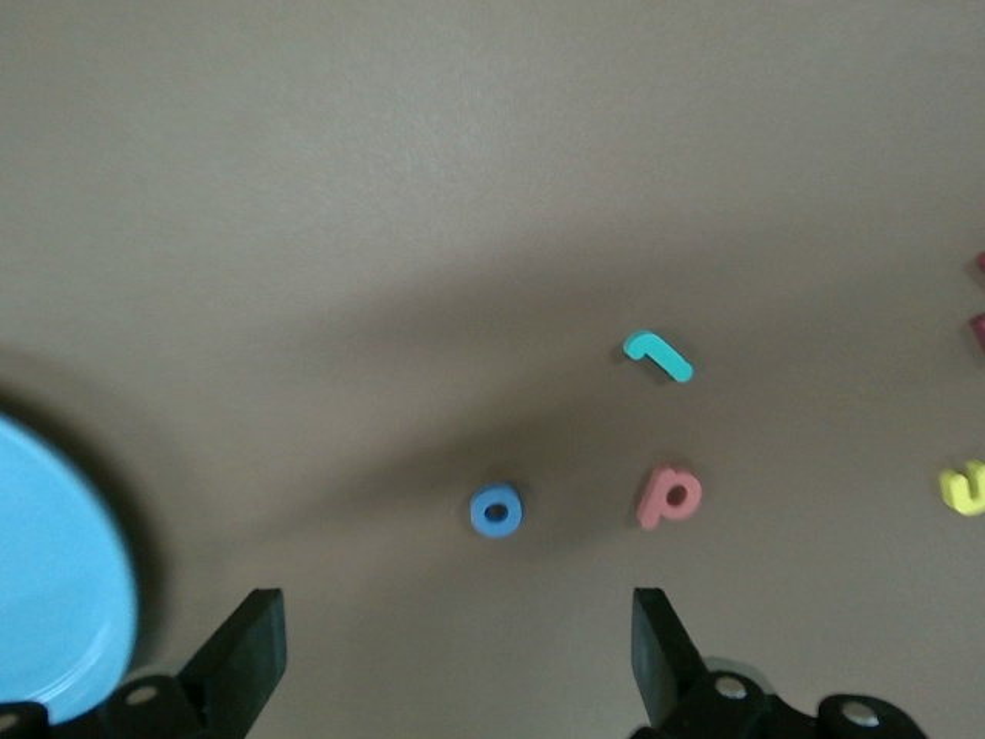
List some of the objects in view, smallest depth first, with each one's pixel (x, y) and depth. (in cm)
blue plate: [70, 601], 27.2 cm
blue letter o: [496, 510], 28.6 cm
red plastic letter: [671, 493], 29.2 cm

